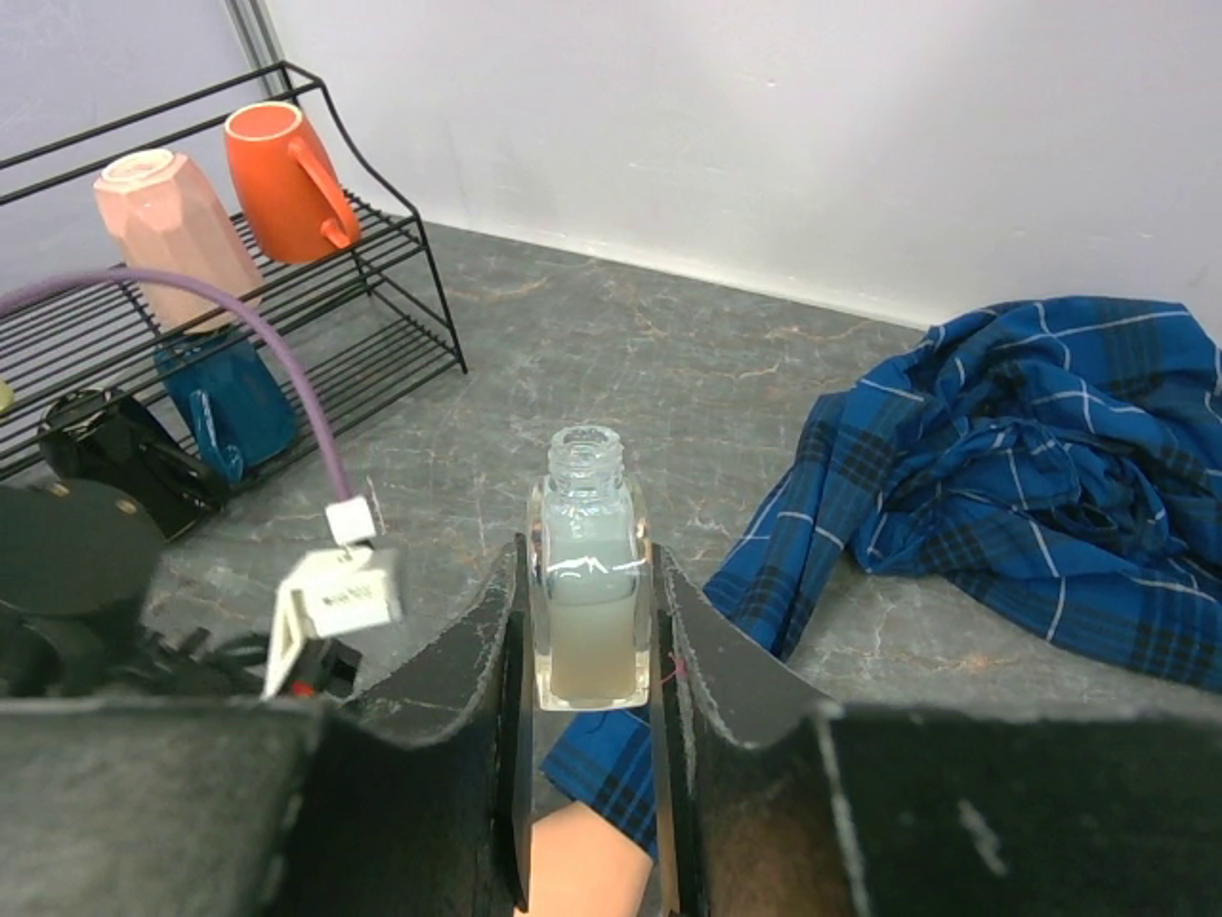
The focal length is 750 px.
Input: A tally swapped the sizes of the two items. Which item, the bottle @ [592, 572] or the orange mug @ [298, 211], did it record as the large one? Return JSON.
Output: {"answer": "the bottle"}
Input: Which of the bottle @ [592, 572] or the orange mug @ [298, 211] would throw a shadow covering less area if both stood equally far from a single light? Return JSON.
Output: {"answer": "the bottle"}
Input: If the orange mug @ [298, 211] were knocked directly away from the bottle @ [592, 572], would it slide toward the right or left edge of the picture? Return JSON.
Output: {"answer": "left"}
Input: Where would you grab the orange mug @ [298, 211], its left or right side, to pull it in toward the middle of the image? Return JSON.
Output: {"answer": "right"}
